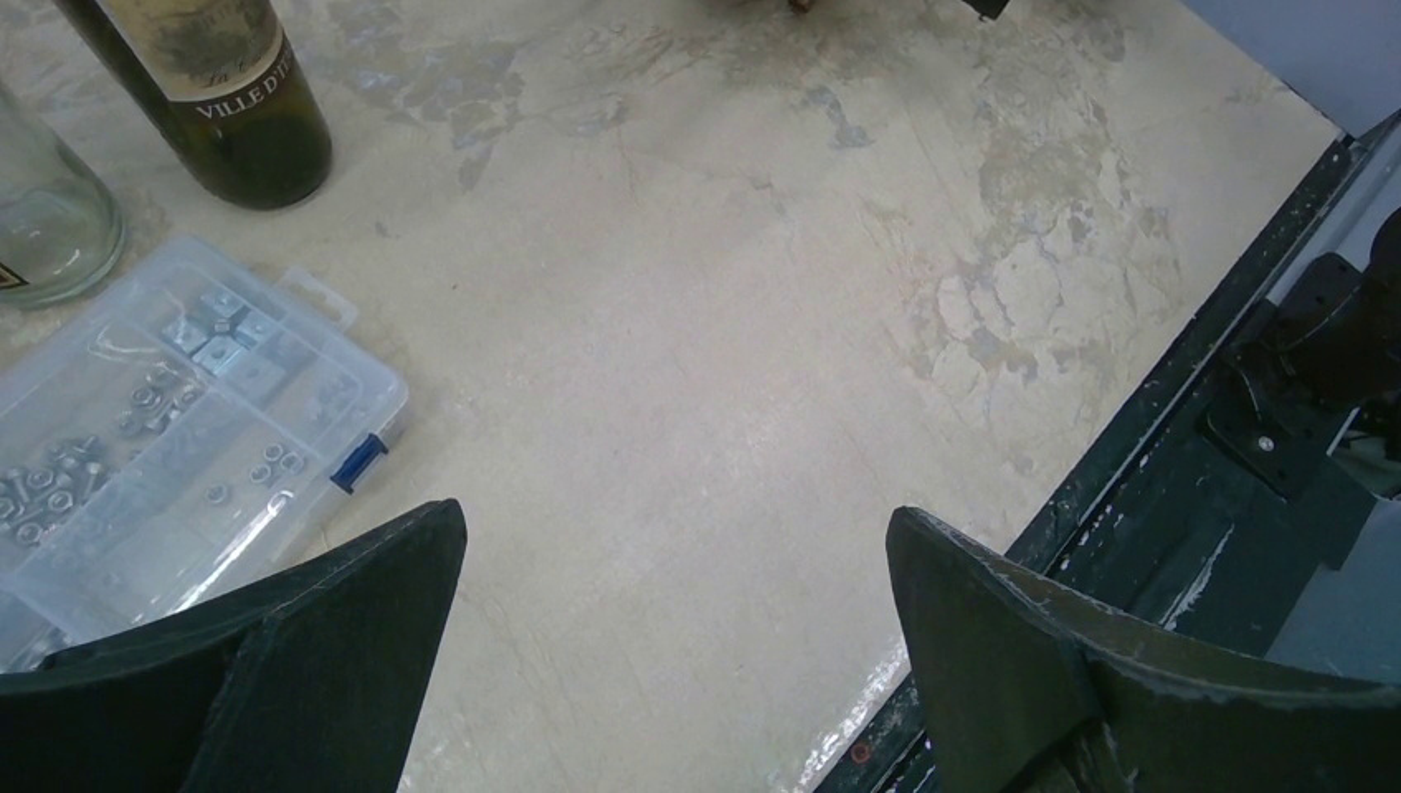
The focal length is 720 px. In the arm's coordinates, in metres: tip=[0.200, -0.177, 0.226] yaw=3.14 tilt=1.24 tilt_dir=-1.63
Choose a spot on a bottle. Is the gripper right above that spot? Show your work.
Bottle: pixel (197, 53)
Where the gripper would land: (627, 622)
Gap right in the image ≈ -0.193 m
Gap up in the image ≈ 0.212 m
Image right, in the arm's axes = (cos(yaw), sin(yaw)) = (cos(3.14), sin(3.14)) = (-1.000, 0.002)
Image up, in the arm's axes = (-sin(yaw), cos(yaw)) = (-0.002, -1.000)
Move = gap right × image right + gap up × image up = -0.193 × (-1.000, 0.002) + 0.212 × (-0.002, -1.000) = (0.193, -0.212) m
Target = tip + move = (0.200, -0.177) + (0.193, -0.212) = (0.393, -0.389) m
Distance to move = √(0.193² + (-0.212)²) = 0.287 m
Lined up (within 0.02 m)? 0.287 ≥ 0.02, so no
